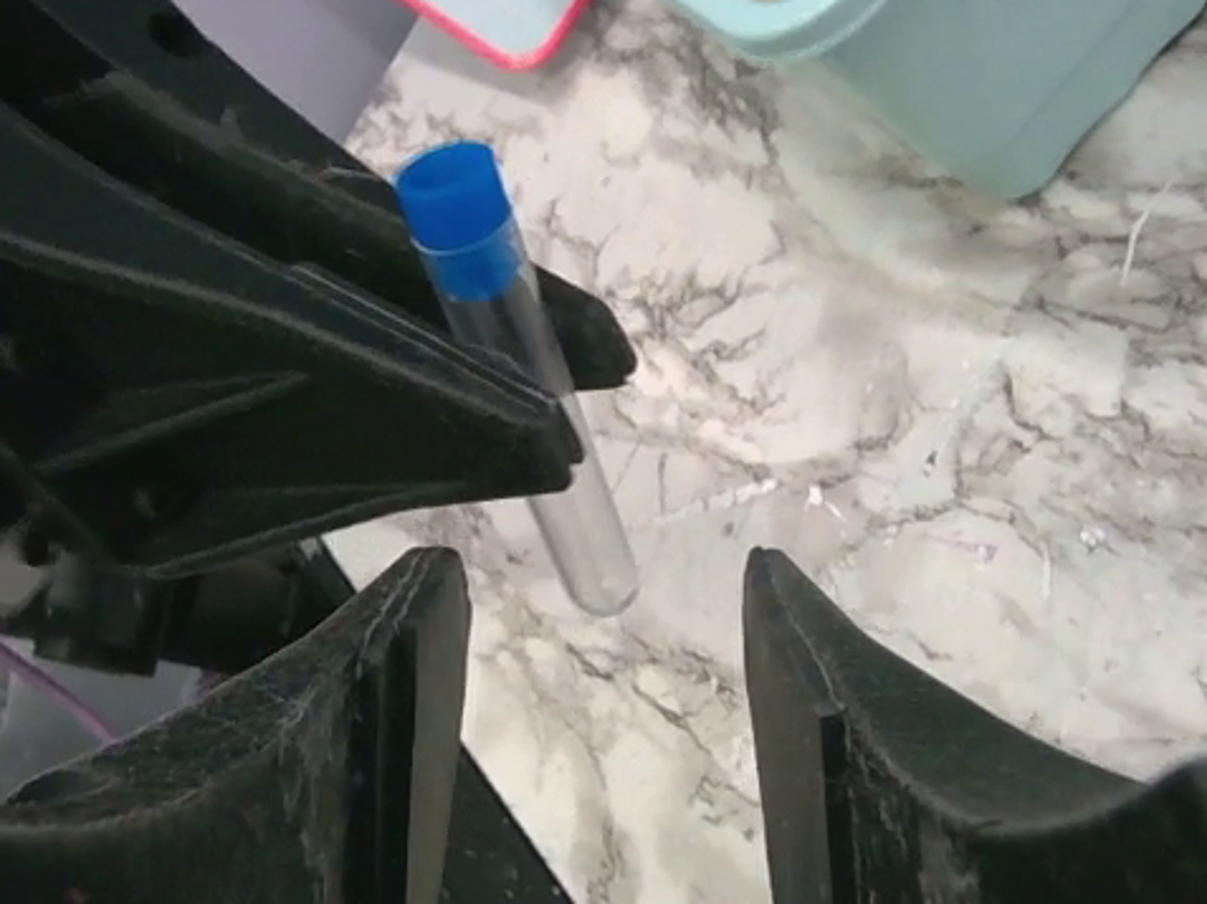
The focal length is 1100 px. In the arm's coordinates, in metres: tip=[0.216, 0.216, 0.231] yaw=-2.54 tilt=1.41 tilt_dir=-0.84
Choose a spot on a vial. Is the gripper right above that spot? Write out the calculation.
Vial: pixel (585, 533)
Where the gripper would land: (1129, 789)
Offset right in the image ≈ -0.013 m
Offset up in the image ≈ 0.013 m
Image right, in the arm's axes = (cos(yaw), sin(yaw)) = (cos(-2.54), sin(-2.54)) = (-0.824, -0.566)
Image up, in the arm's axes = (-sin(yaw), cos(yaw)) = (0.566, -0.824)
Move = offset right · image right + offset up · image up = -0.013 · (-0.824, -0.566) + 0.013 · (0.566, -0.824) = (0.018, -0.003) m
Goal = tip + move = (0.216, 0.216) + (0.018, -0.003) = (0.234, 0.213) m
Length of the move = √(0.018² + (-0.003)²) = 0.018 m
Lined up (within 0.02 m)? 0.018 < 0.02, so yes
